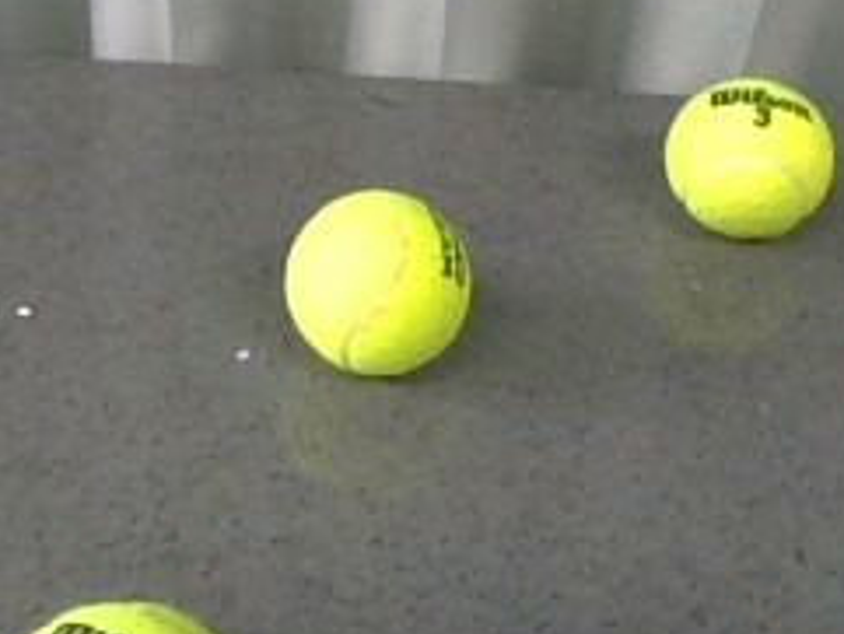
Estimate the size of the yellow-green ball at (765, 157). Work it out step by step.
True size ~ 6.8 cm
Opposite edges: (667, 157), (835, 157)
Size in pixels = 835 - 667 = 168 px
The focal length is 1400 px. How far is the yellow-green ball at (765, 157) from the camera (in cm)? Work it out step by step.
Depth = focal length * true size / size in pixels = 1400 * 6.8 / 168 = 56.7 cm
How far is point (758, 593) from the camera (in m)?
0.43
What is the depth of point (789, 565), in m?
0.45
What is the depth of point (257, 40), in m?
0.73
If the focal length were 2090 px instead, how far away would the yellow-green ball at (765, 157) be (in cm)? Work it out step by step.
Depth = focal length * true size / size in pixels = 2090 * 6.8 / 168 = 84.6 cm
